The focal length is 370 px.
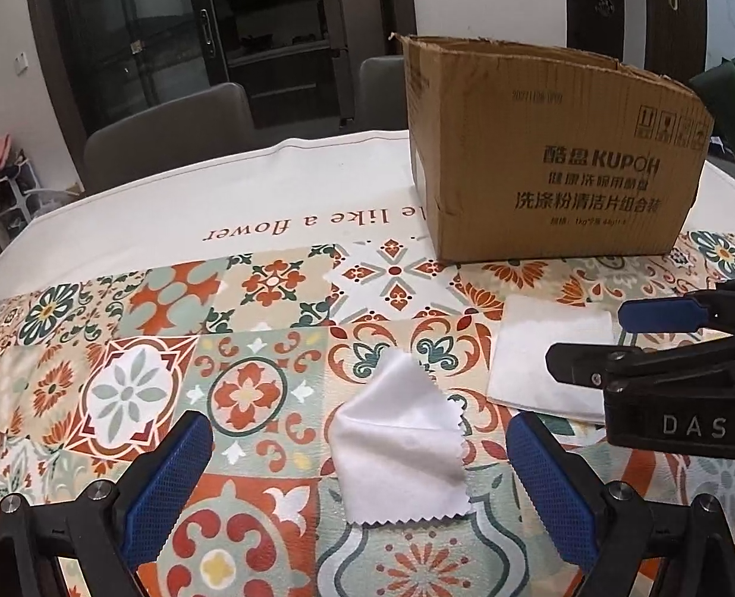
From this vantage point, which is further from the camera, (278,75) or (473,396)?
(278,75)

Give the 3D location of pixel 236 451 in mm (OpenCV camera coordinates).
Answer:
(-67, 79, 168)

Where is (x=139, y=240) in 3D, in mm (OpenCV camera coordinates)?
(-258, -68, 354)

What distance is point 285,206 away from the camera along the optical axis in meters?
0.360

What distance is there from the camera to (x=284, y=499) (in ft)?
0.489

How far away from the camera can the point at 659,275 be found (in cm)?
23.3

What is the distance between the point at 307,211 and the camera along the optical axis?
0.345 m

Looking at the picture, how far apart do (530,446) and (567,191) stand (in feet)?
0.618

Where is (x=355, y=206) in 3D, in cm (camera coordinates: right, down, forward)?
(-1.1, -8.7, 34.0)

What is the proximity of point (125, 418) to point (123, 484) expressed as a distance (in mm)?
155

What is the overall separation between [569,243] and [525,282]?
5.2cm

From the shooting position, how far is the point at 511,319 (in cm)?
21.4

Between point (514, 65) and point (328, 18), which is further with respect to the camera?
point (328, 18)

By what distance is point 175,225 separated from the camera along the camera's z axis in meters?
0.366

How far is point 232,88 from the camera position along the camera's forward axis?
513 mm

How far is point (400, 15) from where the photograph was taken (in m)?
0.977

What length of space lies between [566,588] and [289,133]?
125.35 inches

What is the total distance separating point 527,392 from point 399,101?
0.530m

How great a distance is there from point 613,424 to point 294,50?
3319mm

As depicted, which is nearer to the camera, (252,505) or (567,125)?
(252,505)

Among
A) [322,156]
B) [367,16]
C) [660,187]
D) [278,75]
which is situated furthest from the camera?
[278,75]

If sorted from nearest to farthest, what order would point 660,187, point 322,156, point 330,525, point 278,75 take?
point 330,525
point 660,187
point 322,156
point 278,75

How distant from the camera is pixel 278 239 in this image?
31.2 centimetres
